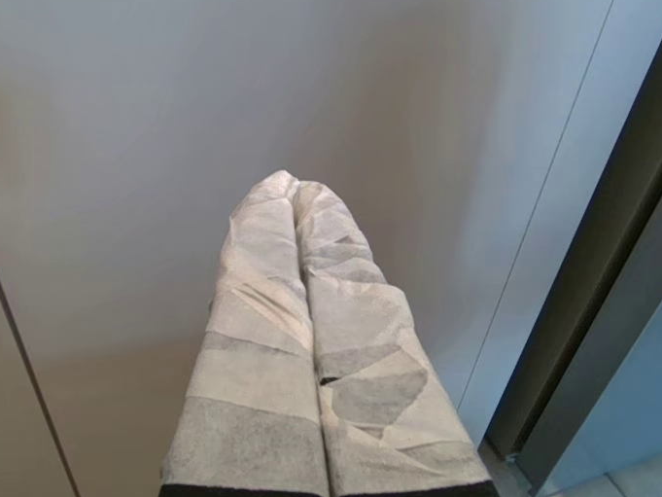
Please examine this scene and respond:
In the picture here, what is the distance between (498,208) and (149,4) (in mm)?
366

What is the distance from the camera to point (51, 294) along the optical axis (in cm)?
41.7

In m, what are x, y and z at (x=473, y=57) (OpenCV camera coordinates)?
(0.095, -0.130, 0.449)

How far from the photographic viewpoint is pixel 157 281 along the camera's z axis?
45.5 cm

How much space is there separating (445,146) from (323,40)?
152mm

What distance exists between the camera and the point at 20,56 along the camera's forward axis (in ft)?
0.997

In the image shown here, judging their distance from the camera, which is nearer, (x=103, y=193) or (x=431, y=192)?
(x=103, y=193)

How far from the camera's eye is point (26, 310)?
417 millimetres

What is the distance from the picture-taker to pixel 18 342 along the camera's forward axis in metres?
0.438

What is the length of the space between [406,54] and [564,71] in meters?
0.148

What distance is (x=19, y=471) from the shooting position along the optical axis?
534 mm

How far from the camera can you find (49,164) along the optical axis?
35.1 centimetres

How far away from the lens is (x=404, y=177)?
0.499 metres

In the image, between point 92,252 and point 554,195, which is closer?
point 92,252

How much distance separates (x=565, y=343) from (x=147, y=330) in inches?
19.77

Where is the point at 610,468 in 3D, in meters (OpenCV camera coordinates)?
(0.386, 0.308, 0.962)

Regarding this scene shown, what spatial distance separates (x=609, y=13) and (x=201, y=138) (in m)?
0.309

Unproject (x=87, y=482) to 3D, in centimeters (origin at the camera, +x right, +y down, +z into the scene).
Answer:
(-23.6, 22.8, 59.0)

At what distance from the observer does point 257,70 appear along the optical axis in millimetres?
375

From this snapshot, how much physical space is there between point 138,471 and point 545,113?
0.493 metres
